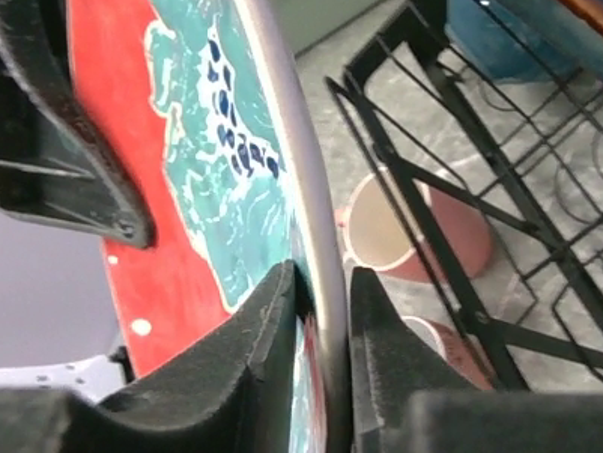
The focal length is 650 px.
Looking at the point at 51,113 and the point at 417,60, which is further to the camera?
the point at 417,60

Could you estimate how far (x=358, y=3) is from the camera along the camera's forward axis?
27.61 inches

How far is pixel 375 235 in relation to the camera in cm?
50.7

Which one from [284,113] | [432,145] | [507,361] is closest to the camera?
[284,113]

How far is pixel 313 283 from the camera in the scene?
0.391 ft

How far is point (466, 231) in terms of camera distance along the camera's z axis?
19.56 inches

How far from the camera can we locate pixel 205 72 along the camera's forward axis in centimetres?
19.2

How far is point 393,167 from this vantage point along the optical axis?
0.439 m

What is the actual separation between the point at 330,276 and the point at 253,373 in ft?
0.112

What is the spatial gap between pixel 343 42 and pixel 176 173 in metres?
0.548

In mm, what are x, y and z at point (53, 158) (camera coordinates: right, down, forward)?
(-104, -29, 283)

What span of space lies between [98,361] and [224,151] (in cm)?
48.5

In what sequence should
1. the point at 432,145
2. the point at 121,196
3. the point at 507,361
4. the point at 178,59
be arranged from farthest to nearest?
the point at 432,145 → the point at 507,361 → the point at 121,196 → the point at 178,59

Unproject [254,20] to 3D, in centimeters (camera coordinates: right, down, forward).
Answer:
(-0.9, -3.9, 12.1)

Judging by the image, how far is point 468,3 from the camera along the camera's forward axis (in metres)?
0.467

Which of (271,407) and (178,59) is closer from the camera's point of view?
(271,407)

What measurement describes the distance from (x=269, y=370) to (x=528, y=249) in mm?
452

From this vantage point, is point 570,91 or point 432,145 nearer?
point 570,91

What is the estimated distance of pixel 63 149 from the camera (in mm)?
276

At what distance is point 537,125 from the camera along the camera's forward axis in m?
0.525

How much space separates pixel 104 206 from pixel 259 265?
111mm

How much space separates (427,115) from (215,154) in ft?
1.474

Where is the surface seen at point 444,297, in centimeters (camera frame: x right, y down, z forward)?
(8.5, 4.2, 38.4)
